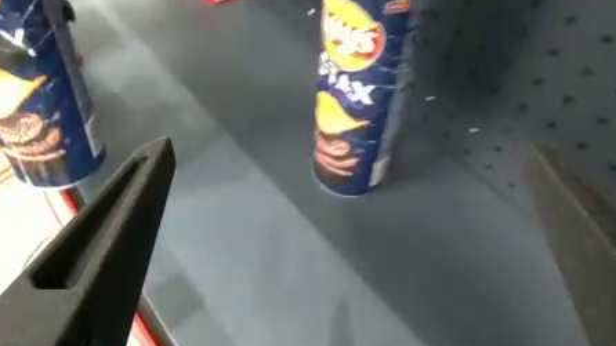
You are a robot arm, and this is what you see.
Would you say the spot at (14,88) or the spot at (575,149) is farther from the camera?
The spot at (575,149)

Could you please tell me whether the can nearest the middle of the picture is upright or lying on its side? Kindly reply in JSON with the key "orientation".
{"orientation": "upright"}

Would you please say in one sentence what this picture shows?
The picture shows two blue snack cans on a grey shelf, seen between the dark jaws of a gripper.

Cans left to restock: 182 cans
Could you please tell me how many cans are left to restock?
There are 182 cans left to restock.

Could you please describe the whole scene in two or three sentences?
Two blue cylindrical snack cans with yellow and red designs stand on a grey surface, one near the middle and one at the left edge. Behind them is a grey panel dotted with small holes, and the dark fingers of a gripper reach in from both sides. A pale area with a red edge is visible at the lower left.

